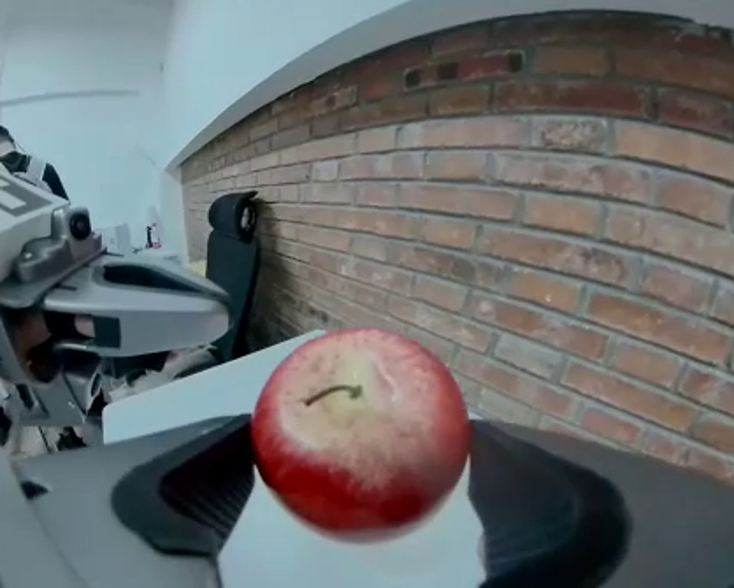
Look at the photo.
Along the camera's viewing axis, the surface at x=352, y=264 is 66 centimeters out.
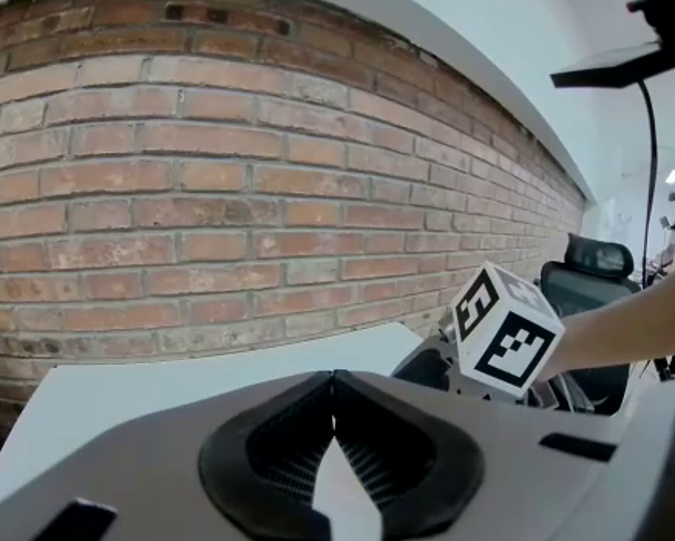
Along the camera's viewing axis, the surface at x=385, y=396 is 8 centimeters out.
